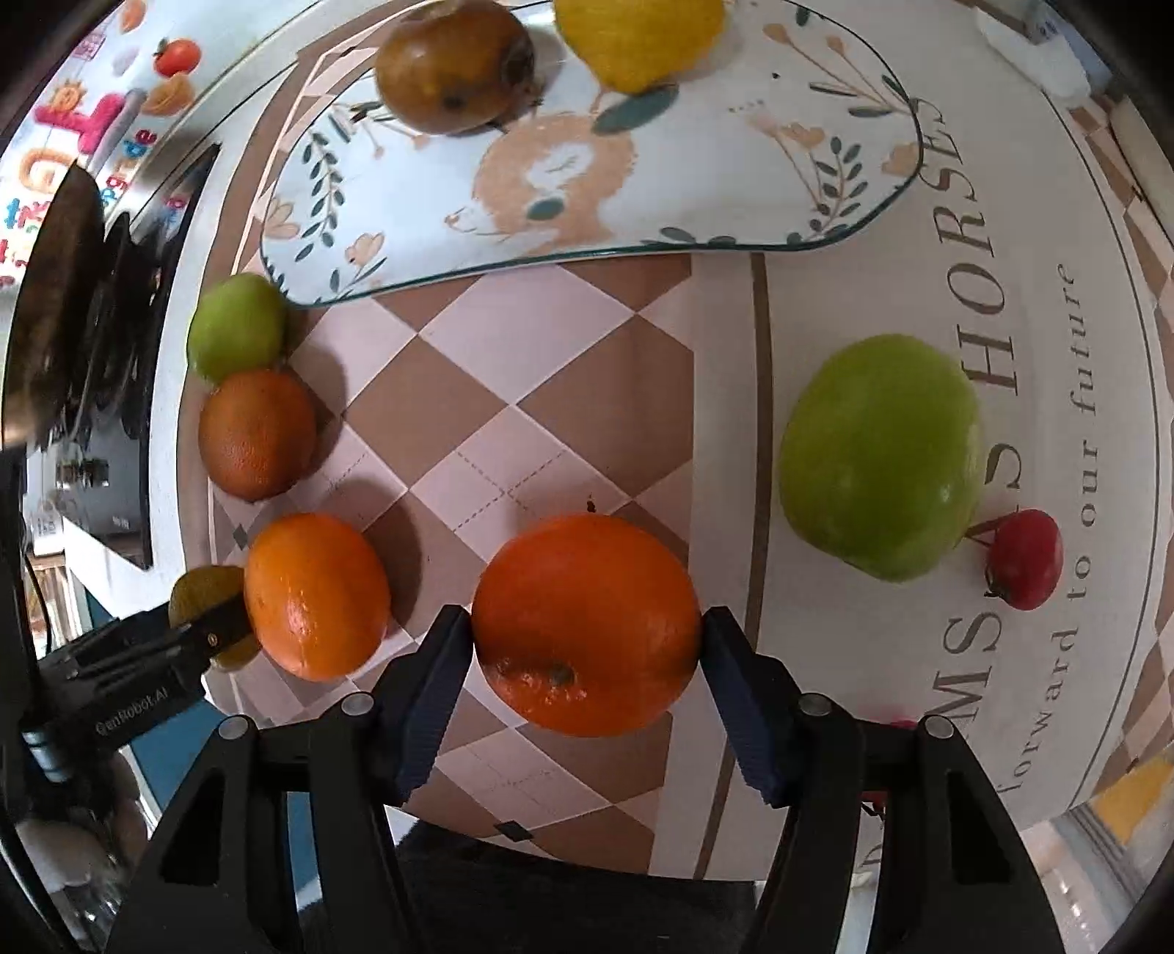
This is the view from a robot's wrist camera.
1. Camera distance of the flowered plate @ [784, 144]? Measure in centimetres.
11.0 cm.
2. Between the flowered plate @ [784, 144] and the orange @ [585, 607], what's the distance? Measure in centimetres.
They're about 16.4 cm apart.
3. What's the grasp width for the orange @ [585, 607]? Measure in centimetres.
It measures about 5.4 cm.
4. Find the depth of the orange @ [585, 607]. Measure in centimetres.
Its depth is about 9.3 cm.
